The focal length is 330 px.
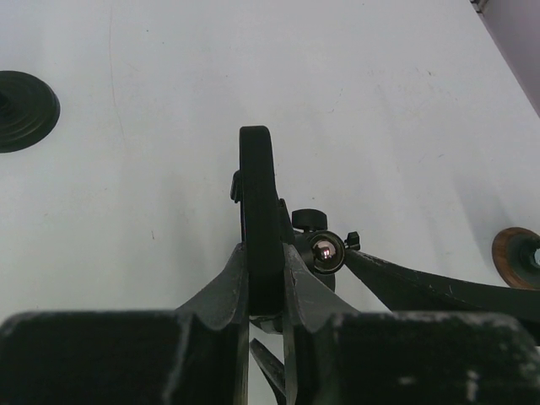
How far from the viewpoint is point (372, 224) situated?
422 mm

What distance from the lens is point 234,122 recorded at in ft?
1.480

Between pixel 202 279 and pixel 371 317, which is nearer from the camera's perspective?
pixel 371 317

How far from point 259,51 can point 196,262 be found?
343 millimetres

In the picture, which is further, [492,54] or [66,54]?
[492,54]

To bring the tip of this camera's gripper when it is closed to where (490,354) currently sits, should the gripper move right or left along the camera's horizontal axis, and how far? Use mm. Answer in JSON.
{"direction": "right", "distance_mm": 23}

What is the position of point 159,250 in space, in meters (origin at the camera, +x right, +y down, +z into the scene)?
(-0.126, 0.050, 0.367)

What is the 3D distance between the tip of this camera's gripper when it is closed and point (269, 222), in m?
0.033

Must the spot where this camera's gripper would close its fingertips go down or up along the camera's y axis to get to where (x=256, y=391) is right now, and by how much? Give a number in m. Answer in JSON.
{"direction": "down", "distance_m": 0.169}

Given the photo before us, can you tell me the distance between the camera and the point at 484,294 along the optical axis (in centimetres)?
15.4

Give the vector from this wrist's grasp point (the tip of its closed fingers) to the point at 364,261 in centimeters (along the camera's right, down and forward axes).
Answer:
(5.8, 1.7, 5.2)

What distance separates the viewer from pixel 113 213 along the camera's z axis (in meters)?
0.375

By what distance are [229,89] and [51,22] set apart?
27.5cm

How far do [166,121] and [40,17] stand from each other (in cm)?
25.4

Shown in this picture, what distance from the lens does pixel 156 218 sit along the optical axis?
381mm

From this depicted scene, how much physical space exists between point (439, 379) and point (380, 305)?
38.1cm

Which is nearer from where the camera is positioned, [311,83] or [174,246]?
[174,246]

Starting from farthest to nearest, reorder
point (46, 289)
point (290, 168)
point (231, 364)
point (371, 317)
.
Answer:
point (290, 168) → point (46, 289) → point (231, 364) → point (371, 317)

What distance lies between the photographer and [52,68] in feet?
1.442

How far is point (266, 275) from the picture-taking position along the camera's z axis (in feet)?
0.363

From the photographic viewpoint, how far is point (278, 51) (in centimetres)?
51.7

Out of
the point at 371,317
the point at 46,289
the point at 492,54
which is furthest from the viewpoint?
the point at 492,54

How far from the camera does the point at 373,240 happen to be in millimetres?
413

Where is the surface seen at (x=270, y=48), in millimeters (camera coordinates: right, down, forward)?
(-4, -247, 518)

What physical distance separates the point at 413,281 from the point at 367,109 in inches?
14.86

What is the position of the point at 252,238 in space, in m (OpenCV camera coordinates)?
(-0.007, 0.012, 0.115)

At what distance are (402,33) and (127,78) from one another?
0.469 meters
